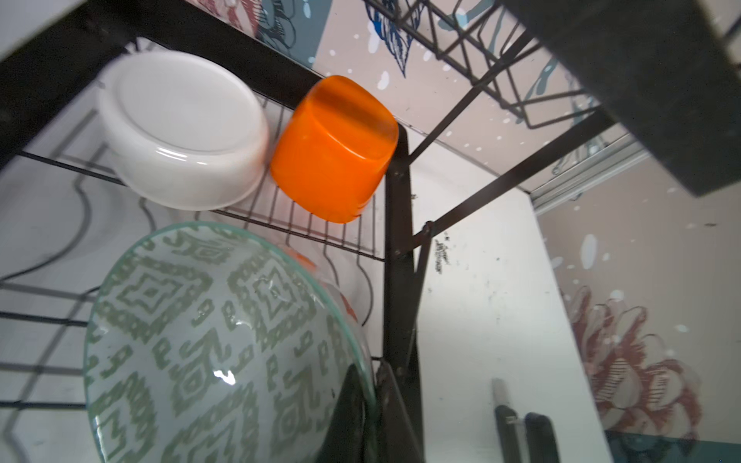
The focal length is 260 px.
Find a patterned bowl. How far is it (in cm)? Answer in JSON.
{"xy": [225, 344], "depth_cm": 13.1}
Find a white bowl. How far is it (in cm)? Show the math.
Position in the image: (181, 114)
Edge pixels: (183, 53), (183, 209)
Size in pixels = 209 - 53 = 156 px
True size ≈ 10.9 cm
Distance = focal length * true size / size in pixels = 260 * 10.9 / 156 = 18.2 cm
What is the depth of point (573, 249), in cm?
54.3
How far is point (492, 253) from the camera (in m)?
0.42
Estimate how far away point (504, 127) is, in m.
0.50
